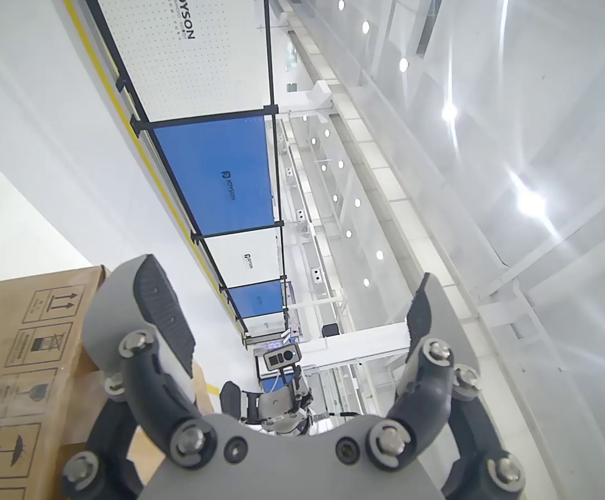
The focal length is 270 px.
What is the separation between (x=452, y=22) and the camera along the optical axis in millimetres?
4310

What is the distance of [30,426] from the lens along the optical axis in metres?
0.151

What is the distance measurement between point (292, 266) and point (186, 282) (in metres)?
5.003

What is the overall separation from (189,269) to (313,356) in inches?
168.87

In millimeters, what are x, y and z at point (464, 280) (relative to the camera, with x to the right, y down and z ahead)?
(3380, 633, 5593)

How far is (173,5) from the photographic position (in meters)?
1.596

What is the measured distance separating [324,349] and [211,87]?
5.693 m

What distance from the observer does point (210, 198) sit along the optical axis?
2862 mm

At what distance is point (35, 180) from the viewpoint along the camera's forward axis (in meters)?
1.044

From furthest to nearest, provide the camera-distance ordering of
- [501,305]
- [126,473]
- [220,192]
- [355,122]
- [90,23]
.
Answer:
[355,122] → [501,305] → [220,192] → [90,23] → [126,473]

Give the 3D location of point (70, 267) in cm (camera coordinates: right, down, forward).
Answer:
(-37.5, 2.8, 39.9)

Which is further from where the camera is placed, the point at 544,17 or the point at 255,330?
the point at 255,330

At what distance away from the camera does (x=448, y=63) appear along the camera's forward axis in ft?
15.351

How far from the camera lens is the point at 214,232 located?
328.7 cm

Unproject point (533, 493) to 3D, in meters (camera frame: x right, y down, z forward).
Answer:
(3.891, 4.065, 3.866)

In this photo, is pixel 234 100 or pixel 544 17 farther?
pixel 544 17

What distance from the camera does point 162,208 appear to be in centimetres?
242.0

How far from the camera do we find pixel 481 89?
4.244 m

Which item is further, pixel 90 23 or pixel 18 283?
pixel 90 23

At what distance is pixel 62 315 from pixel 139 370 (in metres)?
0.228

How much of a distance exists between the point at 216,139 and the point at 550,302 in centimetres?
502.4

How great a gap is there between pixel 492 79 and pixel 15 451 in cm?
562.8

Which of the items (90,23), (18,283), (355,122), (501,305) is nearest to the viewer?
(18,283)
